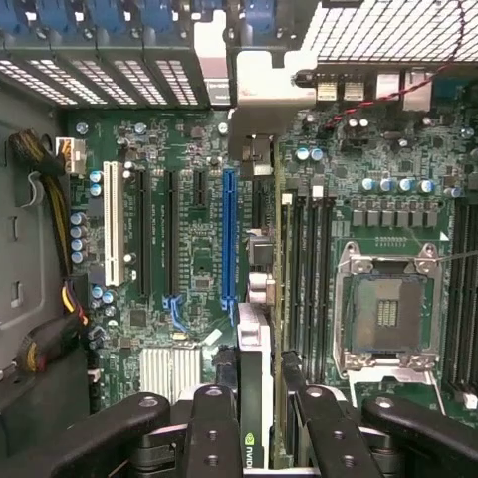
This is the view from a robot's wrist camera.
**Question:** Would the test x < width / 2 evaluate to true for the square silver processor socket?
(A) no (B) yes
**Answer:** (A)

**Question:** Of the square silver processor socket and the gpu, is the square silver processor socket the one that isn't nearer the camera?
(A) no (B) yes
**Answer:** (B)

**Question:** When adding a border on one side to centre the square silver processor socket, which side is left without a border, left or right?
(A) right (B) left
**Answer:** (B)

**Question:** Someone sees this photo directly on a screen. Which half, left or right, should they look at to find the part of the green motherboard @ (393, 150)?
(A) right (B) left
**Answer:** (A)

